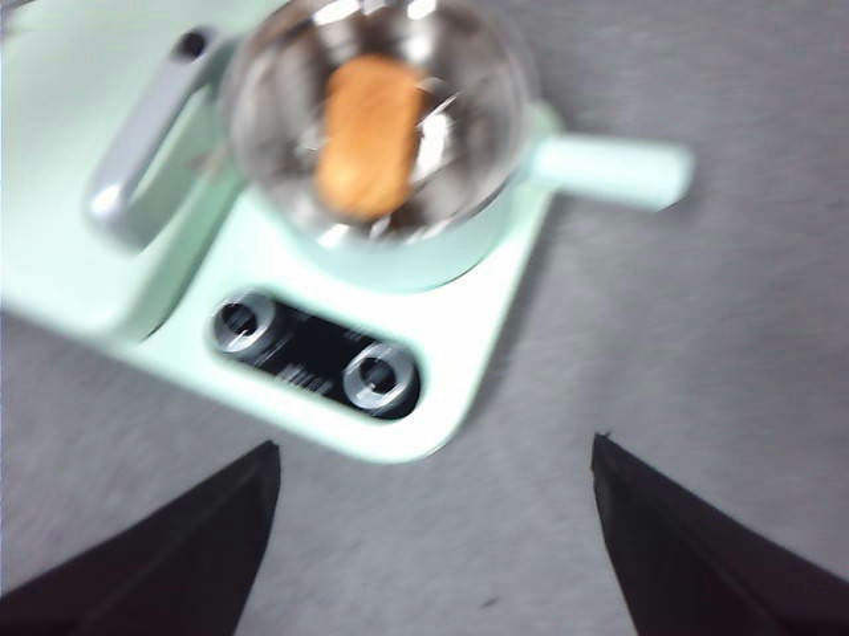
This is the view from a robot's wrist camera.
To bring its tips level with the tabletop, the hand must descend 273 millimeters.
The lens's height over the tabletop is 399 millimeters.
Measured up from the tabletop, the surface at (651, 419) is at 0 millimeters.
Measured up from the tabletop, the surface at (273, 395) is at 53 millimeters.
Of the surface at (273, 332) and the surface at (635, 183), the surface at (635, 183) is higher.
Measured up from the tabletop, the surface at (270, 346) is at 57 millimeters.
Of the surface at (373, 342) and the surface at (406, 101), the surface at (406, 101) is higher.
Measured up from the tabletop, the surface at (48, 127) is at 88 millimeters.
